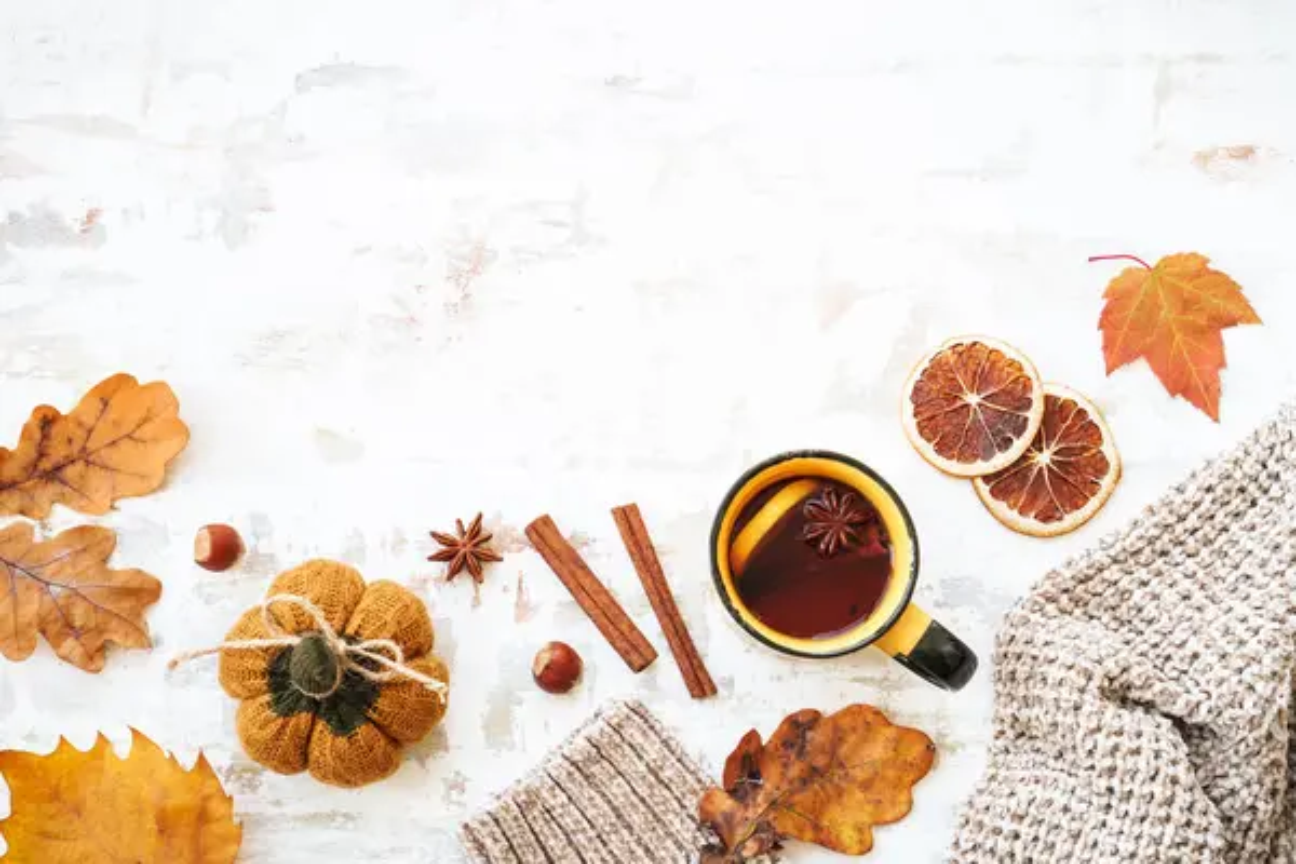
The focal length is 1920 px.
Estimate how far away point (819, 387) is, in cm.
77.9
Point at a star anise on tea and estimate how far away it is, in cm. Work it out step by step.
Location: (837, 521)
Edge pixels: (806, 519), (875, 523)
Size in the image = sqrt((875 - 806)^2 + (523 - 519)^2) = 69 px
Physical size ≈ 2.7 cm
Depth = focal length * physical size / size in the image = 1920 * 2.7 / 69 = 75.1 cm
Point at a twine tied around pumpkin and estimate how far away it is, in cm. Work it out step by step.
Location: (322, 653)
Edge pixels: (173, 657), (443, 683)
Size in the image = sqrt((443 - 173)^2 + (683 - 657)^2) = 271 px
Physical size ≈ 10.1 cm
Depth = focal length * physical size / size in the image = 1920 * 10.1 / 271 = 71.6 cm
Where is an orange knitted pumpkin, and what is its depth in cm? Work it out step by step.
Location: (314, 670)
Edge pixels: (312, 774), (355, 571)
Size in the image = sqrt((355 - 312)^2 + (774 - 571)^2) = 208 px
Physical size ≈ 7.9 cm
Depth = focal length * physical size / size in the image = 1920 * 7.9 / 208 = 72.9 cm
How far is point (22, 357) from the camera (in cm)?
79.0
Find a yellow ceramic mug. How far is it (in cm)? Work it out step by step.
Location: (897, 592)
Edge pixels: (737, 482), (968, 679)
Size in the image = sqrt((968 - 737)^2 + (679 - 482)^2) = 304 px
Physical size ≈ 11.5 cm
Depth = focal length * physical size / size in the image = 1920 * 11.5 / 304 = 72.6 cm
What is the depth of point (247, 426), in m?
0.786
